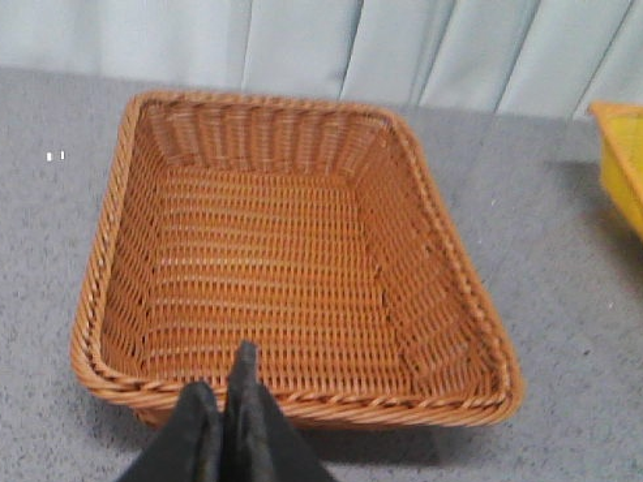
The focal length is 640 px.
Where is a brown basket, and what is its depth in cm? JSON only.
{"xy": [278, 222], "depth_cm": 52.5}
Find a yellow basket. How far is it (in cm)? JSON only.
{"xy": [624, 123], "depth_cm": 59.6}
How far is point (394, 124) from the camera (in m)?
0.549
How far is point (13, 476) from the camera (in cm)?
34.7
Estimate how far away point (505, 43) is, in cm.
70.8
